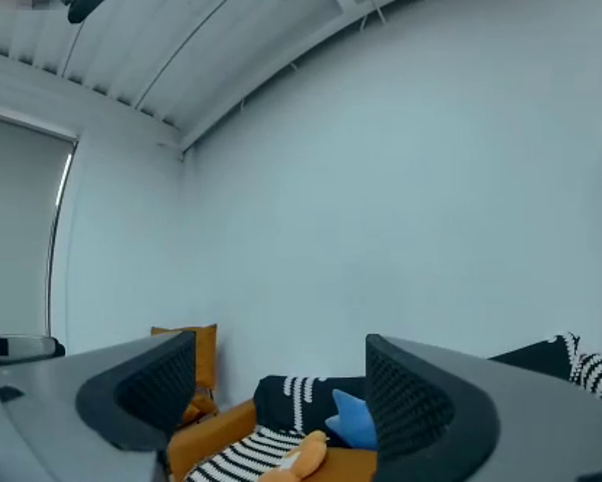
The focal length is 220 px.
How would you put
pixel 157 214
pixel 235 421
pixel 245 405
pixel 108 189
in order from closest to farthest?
pixel 235 421, pixel 245 405, pixel 108 189, pixel 157 214

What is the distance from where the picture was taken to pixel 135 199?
1469mm

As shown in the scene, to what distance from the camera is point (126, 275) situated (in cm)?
128.4

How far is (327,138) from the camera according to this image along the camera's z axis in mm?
1234

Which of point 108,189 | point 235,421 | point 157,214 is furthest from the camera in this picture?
point 157,214

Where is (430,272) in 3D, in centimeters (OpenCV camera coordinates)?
(54.5, 13.2, 87.1)

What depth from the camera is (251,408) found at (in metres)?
1.017

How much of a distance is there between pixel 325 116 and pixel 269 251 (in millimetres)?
910

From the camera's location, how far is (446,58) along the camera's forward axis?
0.890 metres

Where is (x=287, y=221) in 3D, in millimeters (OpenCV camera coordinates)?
(-76, -116, 1293)

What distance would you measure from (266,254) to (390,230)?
2.396ft

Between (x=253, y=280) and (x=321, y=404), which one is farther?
(x=253, y=280)

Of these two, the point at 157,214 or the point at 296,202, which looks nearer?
the point at 296,202

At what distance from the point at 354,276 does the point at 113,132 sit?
7.064 ft

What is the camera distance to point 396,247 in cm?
95.9

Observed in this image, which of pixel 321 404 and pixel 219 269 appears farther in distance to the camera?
pixel 219 269

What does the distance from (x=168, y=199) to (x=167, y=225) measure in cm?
25.5

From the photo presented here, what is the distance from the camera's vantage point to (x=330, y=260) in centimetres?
111.7

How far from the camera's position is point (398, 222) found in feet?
3.183

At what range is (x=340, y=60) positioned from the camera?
49.49 inches

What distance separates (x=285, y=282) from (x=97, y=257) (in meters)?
1.290

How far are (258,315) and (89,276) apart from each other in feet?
3.831

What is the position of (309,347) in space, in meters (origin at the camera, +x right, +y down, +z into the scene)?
(0.052, 0.557, 1.094)
